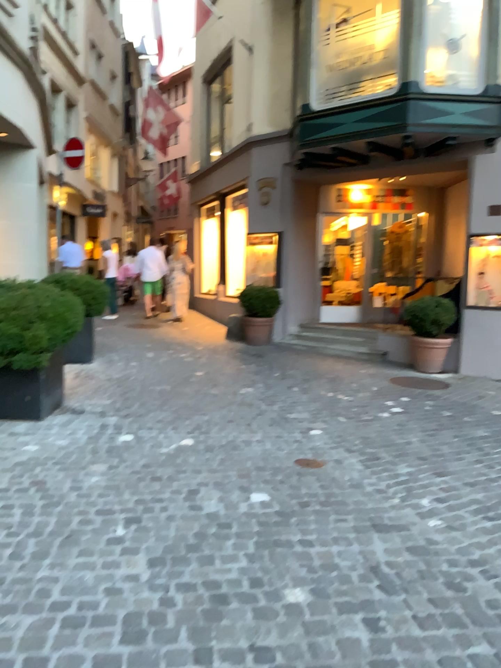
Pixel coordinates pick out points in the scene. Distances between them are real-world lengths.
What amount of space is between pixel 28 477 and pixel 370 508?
2.00 metres

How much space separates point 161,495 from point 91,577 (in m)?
0.85

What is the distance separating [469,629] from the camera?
2086mm

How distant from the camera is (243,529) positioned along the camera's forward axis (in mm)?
2801

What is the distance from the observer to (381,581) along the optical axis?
2377mm

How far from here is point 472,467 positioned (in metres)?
3.89

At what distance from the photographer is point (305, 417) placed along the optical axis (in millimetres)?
4969

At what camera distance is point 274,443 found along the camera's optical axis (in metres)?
4.20

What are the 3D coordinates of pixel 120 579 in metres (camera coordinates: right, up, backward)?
(-0.54, -1.05, -2.31)

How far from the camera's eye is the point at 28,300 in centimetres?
450

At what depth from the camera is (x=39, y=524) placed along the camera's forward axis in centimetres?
275

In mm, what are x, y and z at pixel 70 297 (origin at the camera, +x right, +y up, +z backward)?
(-1518, 248, -4730)

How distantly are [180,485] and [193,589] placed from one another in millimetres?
1077

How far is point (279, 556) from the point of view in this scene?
256cm

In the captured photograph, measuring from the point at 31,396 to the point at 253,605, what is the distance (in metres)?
3.04

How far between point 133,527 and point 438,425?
3109mm

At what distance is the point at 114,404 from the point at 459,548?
3201 millimetres

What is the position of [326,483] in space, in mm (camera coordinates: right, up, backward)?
(479, -974, -3479)
